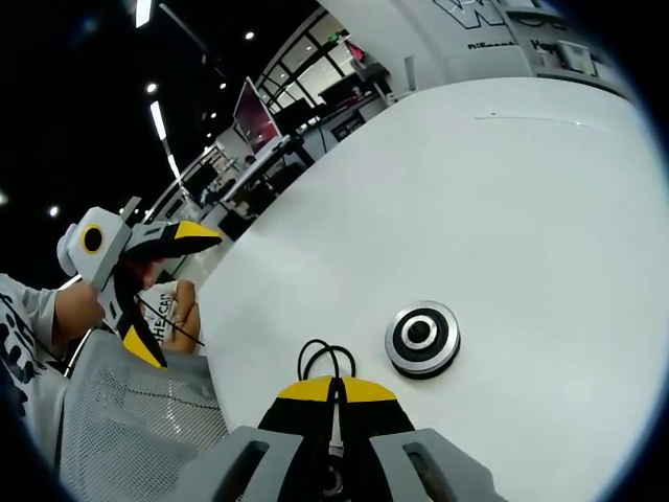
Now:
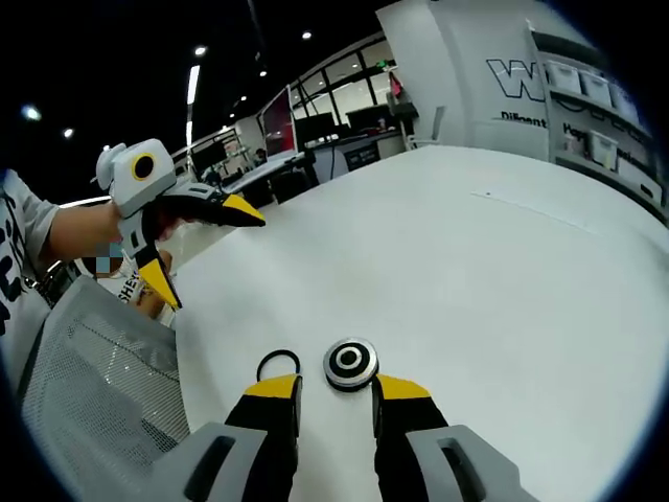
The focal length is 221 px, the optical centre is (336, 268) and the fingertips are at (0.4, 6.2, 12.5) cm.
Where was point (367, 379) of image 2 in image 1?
[450, 356]
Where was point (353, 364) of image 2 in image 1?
[428, 339]
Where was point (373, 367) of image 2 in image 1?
[455, 336]
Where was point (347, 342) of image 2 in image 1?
[411, 311]
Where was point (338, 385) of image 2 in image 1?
[411, 373]
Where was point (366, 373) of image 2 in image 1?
[448, 349]
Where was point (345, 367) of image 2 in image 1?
[417, 346]
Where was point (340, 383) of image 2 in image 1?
[414, 370]
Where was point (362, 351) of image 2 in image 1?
[435, 319]
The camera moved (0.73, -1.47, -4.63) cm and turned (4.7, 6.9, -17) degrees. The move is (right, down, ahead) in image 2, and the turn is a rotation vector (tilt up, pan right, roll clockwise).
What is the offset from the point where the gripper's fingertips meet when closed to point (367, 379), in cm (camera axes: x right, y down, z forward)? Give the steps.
Match in image 1: (450, 356)
Lens distortion: too large to triangulate
Estimated depth ≈ 14.4 cm
Right of the camera ≈ 2.2 cm
Down from the camera ≈ 8.0 cm
Offset = (right, down, depth) − fingertips = (2.2, 8.0, 14.4) − (0.4, 6.2, 12.5) = (1.8, 1.8, 1.9) cm
Would the fingertips close on that exact spot? no
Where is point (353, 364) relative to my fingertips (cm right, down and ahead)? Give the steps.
Match in image 1: (428, 339)
Lens distortion: too large to triangulate
Estimated depth ≈ 15.1 cm
Right of the camera ≈ 1.3 cm
Down from the camera ≈ 7.0 cm
Offset = (right, down, depth) − fingertips = (1.3, 7.0, 15.1) − (0.4, 6.2, 12.5) = (0.9, 0.8, 2.6) cm
Would the fingertips close on that exact spot? no
